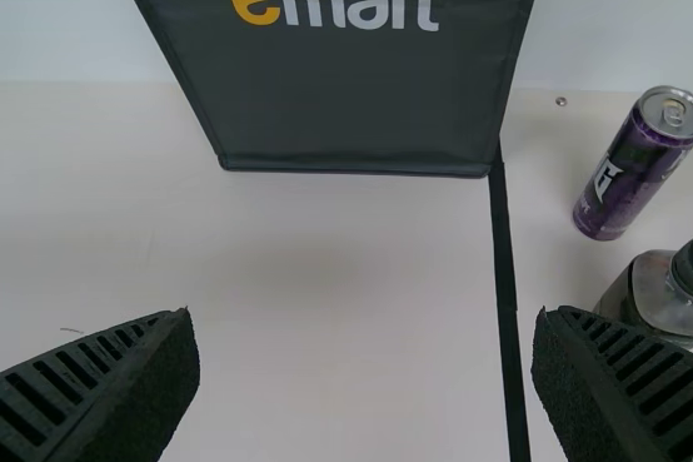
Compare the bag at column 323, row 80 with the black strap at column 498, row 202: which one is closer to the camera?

That would be the bag.

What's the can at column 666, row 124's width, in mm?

Roughly 55 mm.

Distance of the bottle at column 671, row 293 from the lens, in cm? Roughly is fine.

33 cm.

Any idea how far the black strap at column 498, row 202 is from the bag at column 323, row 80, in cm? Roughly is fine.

Approximately 22 cm.

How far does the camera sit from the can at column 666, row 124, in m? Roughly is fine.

About 0.38 m from the camera.

